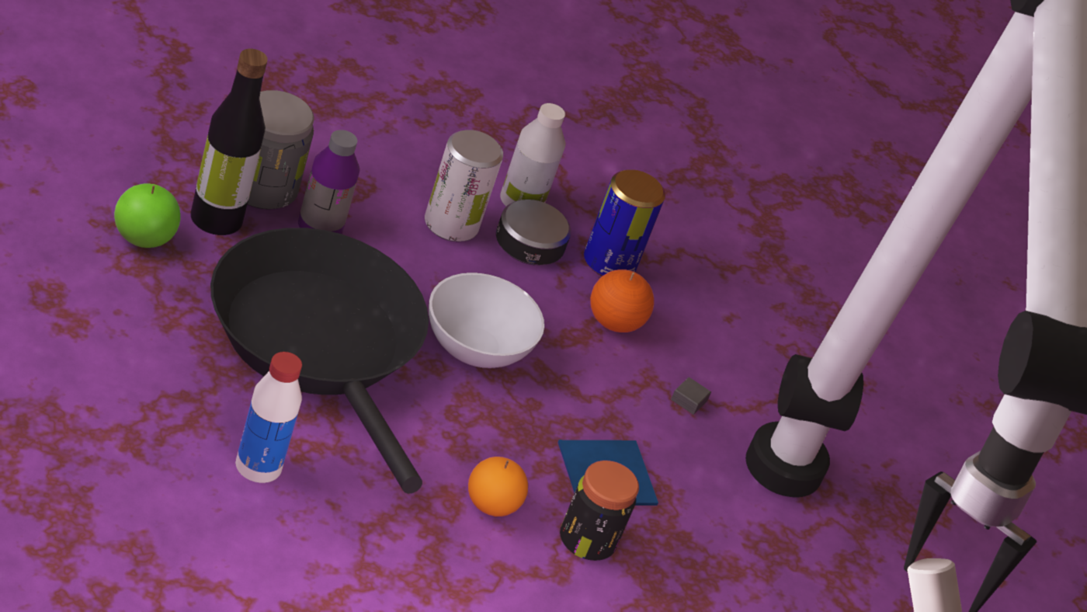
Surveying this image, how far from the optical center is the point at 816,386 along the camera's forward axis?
2.438 metres

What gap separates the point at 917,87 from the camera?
320.4 cm

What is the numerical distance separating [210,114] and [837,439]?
2.737ft

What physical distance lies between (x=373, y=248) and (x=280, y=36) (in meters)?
0.442

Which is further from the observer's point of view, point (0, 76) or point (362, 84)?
point (362, 84)

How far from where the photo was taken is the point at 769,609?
94.33 inches

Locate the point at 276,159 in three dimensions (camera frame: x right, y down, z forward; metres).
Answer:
(-0.301, -0.165, 2.588)

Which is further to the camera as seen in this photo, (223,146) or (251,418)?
(223,146)

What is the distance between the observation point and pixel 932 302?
9.362 ft

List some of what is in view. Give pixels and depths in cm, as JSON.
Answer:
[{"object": "jar", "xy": [599, 510], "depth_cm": 232.5}]

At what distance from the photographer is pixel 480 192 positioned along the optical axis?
2642 millimetres

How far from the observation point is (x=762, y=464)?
2.513 meters

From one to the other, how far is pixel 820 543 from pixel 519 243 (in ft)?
1.648

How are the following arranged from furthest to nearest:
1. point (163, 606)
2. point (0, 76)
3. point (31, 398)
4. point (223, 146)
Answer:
point (0, 76) → point (223, 146) → point (31, 398) → point (163, 606)

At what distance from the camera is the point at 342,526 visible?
232.0 centimetres

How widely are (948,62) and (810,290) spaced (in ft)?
2.048

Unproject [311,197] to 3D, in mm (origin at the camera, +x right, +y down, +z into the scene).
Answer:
(-262, -122, 2600)

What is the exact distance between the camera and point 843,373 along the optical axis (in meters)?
2.408
